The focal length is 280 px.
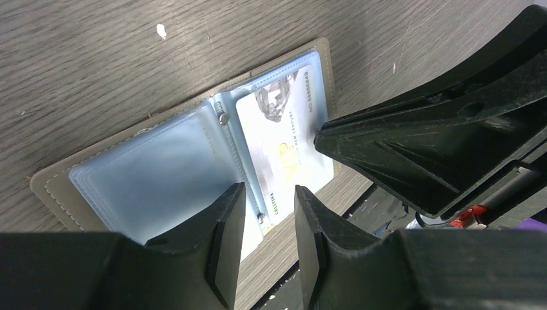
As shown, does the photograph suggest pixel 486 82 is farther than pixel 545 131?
Yes

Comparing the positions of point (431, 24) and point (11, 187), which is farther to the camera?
point (431, 24)

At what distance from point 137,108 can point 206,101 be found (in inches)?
1.18

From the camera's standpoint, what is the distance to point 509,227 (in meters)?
0.139

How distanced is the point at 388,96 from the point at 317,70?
0.103 meters

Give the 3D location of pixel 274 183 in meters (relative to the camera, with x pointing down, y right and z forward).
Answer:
(0.016, 0.001, 0.166)

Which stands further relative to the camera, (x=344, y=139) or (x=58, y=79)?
(x=344, y=139)

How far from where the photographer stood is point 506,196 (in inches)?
5.33

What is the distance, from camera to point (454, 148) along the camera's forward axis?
141 millimetres

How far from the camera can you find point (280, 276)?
22.1 centimetres

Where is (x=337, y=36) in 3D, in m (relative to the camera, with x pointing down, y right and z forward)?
(-0.076, 0.040, 0.176)

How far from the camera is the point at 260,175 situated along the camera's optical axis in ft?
0.516

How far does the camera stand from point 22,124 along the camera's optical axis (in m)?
0.096

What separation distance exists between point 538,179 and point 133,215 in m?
0.180

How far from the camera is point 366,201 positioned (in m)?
0.270

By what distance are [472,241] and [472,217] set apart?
0.139 metres

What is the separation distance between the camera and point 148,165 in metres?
0.115

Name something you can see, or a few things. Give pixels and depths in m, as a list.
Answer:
- pale whitish printed credit card (284, 139): 0.161 m
